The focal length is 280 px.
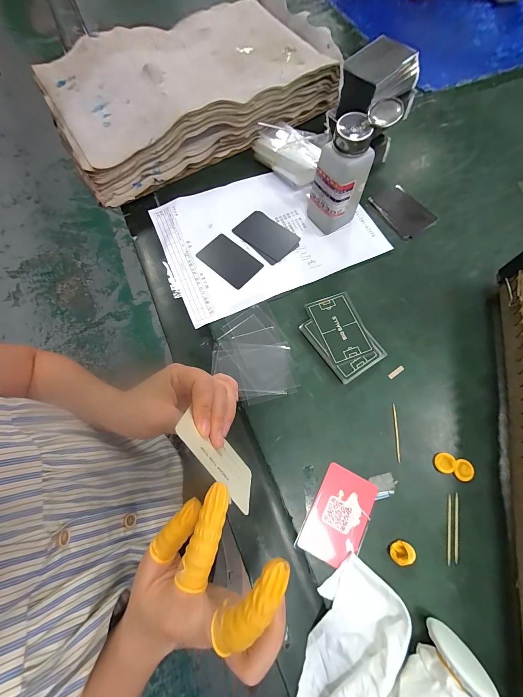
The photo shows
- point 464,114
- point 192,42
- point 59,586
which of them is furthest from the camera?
point 464,114

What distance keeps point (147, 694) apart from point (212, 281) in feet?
3.927

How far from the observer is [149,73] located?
0.394 m

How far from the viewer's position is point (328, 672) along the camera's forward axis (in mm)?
252

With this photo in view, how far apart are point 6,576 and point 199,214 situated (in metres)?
0.424

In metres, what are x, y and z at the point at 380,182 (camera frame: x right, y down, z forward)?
(0.187, -0.260, 0.438)

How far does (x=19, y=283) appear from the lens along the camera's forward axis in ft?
4.159

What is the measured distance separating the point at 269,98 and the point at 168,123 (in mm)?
161

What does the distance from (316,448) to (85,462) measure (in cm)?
22.5

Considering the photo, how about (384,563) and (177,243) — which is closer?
(384,563)

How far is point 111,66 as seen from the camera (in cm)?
41.2

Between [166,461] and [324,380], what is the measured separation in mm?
215

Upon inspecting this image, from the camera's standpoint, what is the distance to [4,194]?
1.462 meters

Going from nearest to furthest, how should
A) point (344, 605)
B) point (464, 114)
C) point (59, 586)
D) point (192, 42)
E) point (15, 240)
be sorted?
point (59, 586), point (344, 605), point (192, 42), point (464, 114), point (15, 240)

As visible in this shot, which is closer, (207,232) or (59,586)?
(59,586)

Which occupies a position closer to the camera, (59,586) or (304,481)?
(59,586)

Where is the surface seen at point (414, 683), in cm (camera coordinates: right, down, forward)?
(12.6, 27.4, 22.9)

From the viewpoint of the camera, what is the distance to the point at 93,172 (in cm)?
37.0

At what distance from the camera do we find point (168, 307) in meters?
0.375

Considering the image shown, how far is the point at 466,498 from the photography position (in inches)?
11.42

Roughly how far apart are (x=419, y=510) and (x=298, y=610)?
0.154 m

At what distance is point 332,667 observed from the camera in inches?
9.92

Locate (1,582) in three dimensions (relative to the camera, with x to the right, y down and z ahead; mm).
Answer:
(-167, 150, 180)
